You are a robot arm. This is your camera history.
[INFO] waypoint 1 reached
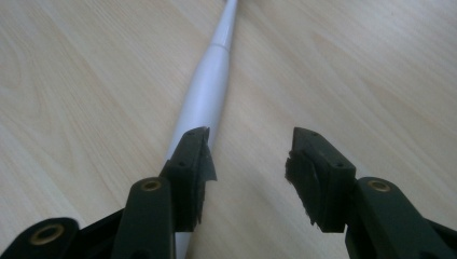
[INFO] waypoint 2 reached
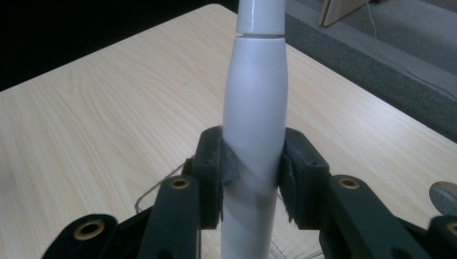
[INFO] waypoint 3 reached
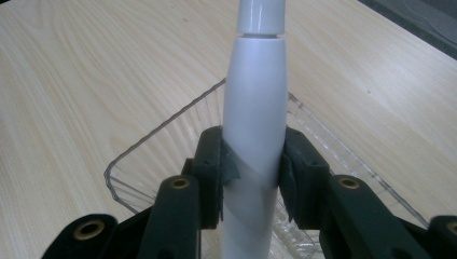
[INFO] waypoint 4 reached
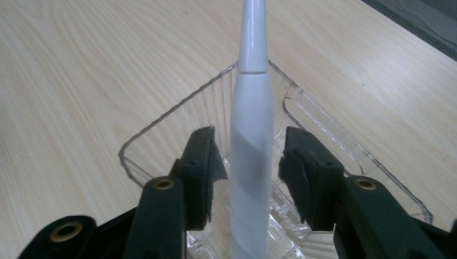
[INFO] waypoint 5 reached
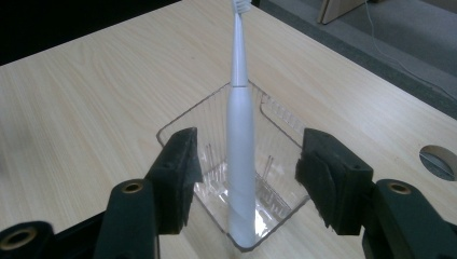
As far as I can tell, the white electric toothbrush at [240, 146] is 191 mm from the camera.
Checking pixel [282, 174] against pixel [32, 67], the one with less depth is pixel [282, 174].
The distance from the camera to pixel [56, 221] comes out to 244 mm.
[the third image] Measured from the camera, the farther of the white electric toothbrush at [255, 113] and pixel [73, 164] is pixel [73, 164].
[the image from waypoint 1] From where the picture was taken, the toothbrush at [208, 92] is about 150 mm away.
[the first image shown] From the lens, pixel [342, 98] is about 167 mm away.
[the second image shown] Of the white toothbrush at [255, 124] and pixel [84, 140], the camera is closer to the white toothbrush at [255, 124].
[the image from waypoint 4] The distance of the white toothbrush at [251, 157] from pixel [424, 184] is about 211 mm.
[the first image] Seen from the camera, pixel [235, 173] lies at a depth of 150 mm.
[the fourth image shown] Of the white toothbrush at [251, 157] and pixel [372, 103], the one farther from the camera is pixel [372, 103].
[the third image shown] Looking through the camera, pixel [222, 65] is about 268 mm away.
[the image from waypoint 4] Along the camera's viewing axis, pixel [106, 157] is 221 mm out.
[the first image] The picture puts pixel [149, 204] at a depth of 61 mm.
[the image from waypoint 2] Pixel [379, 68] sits 1385 mm from the camera.
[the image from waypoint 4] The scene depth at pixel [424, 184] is 215 mm.
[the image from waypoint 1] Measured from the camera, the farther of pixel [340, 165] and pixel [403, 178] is pixel [403, 178].
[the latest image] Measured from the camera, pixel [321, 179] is 82 mm away.
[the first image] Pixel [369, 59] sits 177 mm from the camera.
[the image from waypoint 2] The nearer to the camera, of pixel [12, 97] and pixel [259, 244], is pixel [259, 244].
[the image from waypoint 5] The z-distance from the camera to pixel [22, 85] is 361 mm.
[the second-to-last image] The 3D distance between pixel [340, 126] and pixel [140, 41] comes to 249 mm.
